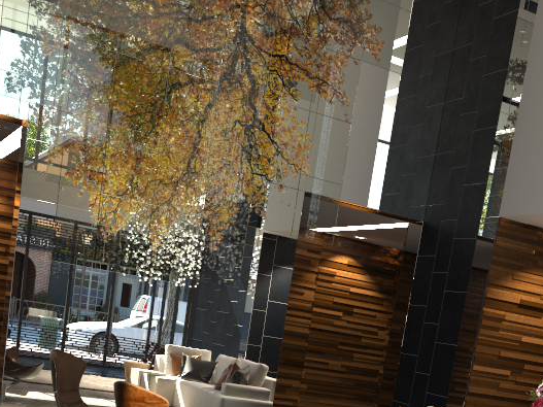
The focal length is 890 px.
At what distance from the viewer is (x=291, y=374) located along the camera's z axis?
12.9 metres

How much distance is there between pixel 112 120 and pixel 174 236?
1055 mm

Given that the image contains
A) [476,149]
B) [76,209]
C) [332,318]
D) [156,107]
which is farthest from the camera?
[332,318]

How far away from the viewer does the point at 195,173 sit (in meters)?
8.42

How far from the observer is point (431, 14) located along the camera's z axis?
10.6 meters

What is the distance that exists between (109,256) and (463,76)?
4.57 meters

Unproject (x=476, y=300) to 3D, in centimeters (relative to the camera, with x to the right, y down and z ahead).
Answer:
(211, 94, 922)

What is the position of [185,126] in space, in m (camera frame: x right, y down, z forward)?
(-0.73, -0.62, 8.41)

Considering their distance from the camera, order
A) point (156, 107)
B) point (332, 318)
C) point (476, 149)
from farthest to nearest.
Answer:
1. point (332, 318)
2. point (476, 149)
3. point (156, 107)

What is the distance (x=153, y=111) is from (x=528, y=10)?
3931 mm

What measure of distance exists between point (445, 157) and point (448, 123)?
0.37 m

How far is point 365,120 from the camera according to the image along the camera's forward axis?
10.2m

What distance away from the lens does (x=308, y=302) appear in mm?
13074

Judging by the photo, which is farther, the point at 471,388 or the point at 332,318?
the point at 332,318

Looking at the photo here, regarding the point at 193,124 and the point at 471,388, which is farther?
the point at 471,388

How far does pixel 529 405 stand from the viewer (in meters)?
9.32

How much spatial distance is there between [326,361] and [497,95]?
4.96 meters

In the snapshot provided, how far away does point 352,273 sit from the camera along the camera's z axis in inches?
528

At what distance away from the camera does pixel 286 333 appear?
1290cm

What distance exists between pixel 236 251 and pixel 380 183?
2398mm

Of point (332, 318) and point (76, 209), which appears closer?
point (76, 209)

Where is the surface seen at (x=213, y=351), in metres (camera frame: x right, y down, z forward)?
(-0.62, 1.49, 9.35)

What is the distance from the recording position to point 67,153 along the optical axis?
7974mm
